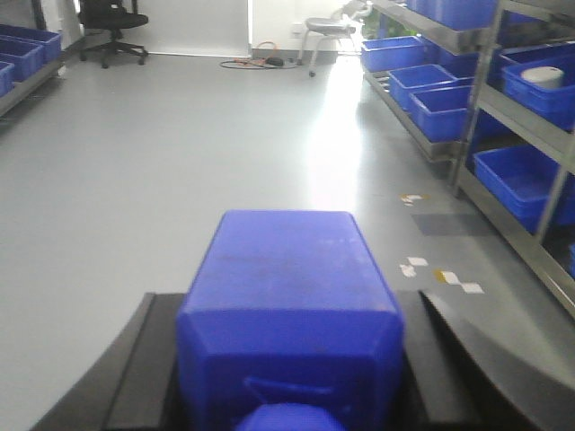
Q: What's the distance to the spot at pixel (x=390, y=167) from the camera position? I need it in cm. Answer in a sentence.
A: Seen from the camera, the spot at pixel (x=390, y=167) lies at a depth of 247.5 centimetres.
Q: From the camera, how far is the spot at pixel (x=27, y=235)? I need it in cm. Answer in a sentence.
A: The camera is separated from the spot at pixel (x=27, y=235) by 179.0 centimetres.
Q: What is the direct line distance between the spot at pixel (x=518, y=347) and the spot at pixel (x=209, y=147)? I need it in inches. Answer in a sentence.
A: The estimated distance from the spot at pixel (x=209, y=147) to the spot at pixel (x=518, y=347) is 72.8 inches.
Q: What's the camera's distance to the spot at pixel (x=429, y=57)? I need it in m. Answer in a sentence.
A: In this image, the depth of the spot at pixel (x=429, y=57) is roughly 3.379 metres.
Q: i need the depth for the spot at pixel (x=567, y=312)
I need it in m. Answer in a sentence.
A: The spot at pixel (x=567, y=312) is at a depth of 1.556 metres.
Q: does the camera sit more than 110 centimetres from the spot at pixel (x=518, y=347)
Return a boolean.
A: true
